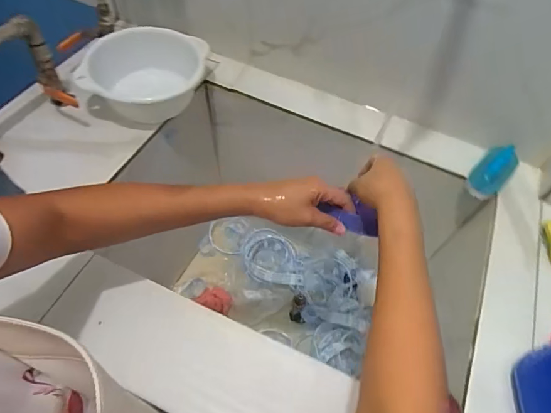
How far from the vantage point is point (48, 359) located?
278 millimetres

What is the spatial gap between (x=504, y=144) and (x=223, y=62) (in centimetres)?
56.4

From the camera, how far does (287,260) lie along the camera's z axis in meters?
0.979

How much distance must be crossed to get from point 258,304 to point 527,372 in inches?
23.01

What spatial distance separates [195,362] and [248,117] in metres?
0.526

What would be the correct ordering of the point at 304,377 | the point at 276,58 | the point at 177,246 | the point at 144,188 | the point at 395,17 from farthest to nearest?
the point at 177,246 → the point at 276,58 → the point at 395,17 → the point at 304,377 → the point at 144,188

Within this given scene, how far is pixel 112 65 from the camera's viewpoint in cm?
75.1

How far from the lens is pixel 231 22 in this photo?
84.6 cm

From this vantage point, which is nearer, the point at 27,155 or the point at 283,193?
the point at 283,193

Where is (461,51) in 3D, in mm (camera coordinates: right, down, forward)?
(305, -254, 651)

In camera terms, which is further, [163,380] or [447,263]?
[447,263]

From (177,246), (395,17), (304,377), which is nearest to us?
(304,377)

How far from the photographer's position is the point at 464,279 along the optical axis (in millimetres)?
811

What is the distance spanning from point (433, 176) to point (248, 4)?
19.45 inches

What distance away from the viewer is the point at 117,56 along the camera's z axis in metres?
0.744

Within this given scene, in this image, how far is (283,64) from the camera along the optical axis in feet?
2.566

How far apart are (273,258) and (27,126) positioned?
0.601m

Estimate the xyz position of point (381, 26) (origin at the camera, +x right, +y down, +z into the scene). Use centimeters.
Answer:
(17.8, -30.3, 66.7)

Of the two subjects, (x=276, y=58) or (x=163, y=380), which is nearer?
(x=163, y=380)

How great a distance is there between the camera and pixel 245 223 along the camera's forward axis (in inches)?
41.59

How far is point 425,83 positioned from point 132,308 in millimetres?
616

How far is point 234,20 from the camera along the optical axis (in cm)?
84.2

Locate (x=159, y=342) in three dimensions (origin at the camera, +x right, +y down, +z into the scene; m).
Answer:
(-0.152, 0.177, 0.517)
